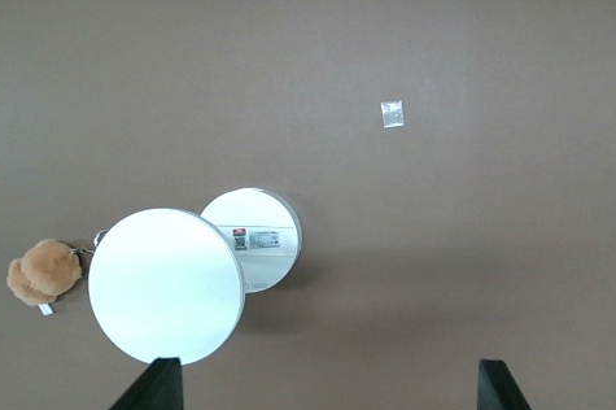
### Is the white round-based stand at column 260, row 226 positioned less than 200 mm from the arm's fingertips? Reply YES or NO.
NO.

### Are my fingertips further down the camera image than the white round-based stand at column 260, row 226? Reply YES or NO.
YES.

